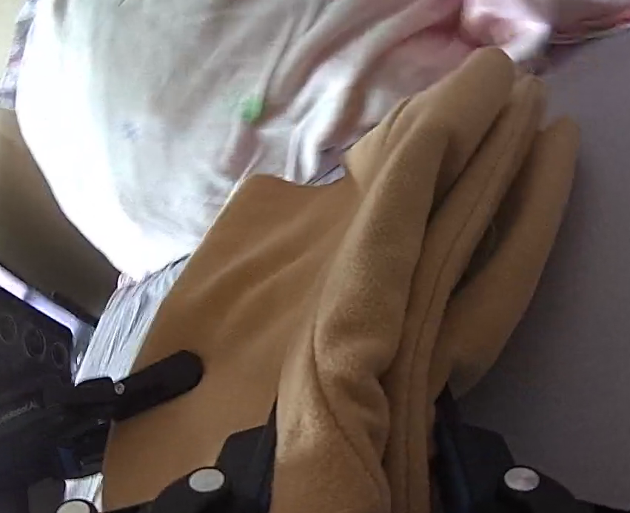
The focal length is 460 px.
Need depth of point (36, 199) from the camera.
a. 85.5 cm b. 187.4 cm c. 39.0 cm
a
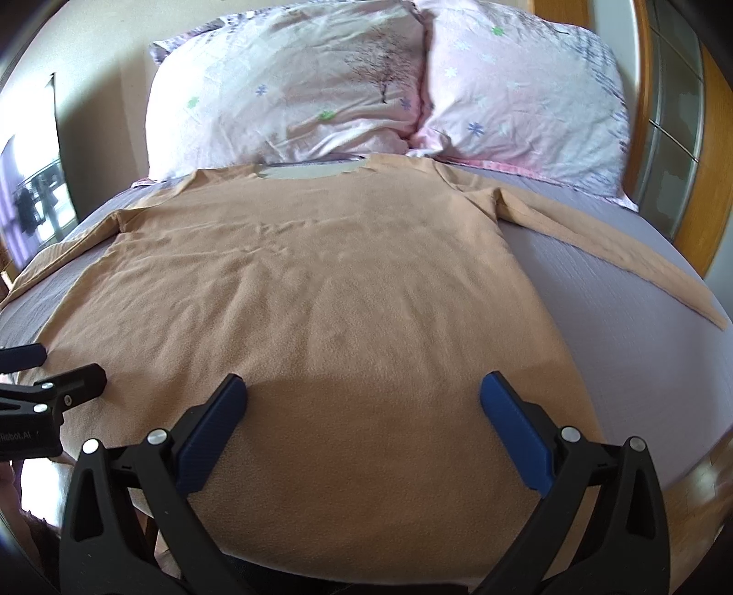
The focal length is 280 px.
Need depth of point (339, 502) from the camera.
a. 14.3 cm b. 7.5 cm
b
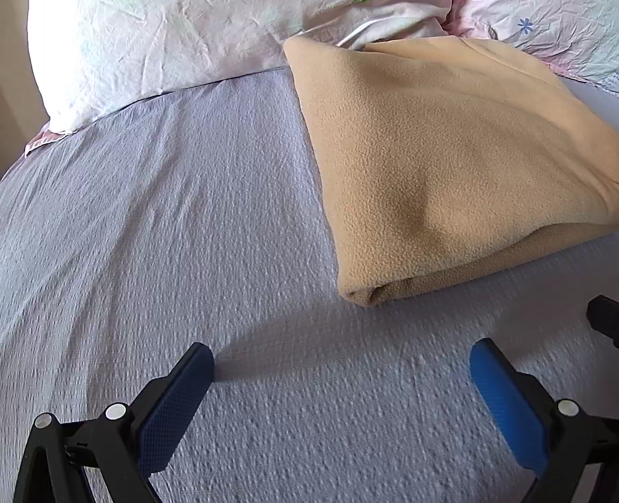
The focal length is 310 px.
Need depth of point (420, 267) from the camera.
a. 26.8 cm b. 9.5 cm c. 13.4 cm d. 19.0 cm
b
